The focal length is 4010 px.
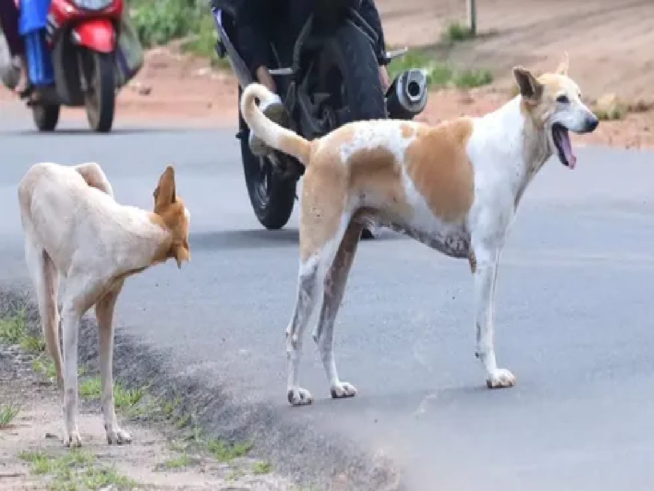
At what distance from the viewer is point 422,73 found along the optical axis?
71.1ft

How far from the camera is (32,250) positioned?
47.9 feet

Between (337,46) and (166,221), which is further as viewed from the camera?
(337,46)

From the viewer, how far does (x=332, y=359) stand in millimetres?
14703

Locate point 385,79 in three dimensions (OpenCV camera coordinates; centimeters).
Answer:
(32, -91, 2206)

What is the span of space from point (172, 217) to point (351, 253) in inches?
64.1

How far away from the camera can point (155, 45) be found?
208ft

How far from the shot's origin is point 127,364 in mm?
16922

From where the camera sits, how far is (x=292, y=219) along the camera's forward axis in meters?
25.7

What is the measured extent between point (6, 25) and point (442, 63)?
11947 millimetres

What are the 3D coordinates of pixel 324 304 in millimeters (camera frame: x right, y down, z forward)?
(-9, 221, 15008)

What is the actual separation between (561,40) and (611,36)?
152 cm

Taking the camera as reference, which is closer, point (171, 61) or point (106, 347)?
point (106, 347)

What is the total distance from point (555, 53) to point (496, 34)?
5202 millimetres

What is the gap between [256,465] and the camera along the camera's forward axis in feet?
43.3

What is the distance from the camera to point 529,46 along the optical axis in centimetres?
4962

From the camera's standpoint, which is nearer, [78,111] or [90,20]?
[90,20]

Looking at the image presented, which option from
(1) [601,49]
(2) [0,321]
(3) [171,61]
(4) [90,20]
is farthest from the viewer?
(3) [171,61]

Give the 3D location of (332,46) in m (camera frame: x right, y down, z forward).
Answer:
(0.03, -1.06, 21.45)

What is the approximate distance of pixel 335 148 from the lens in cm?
1469

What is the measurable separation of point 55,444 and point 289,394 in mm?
880

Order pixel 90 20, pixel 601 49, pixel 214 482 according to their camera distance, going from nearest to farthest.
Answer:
1. pixel 214 482
2. pixel 90 20
3. pixel 601 49

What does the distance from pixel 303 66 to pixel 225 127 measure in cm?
1837
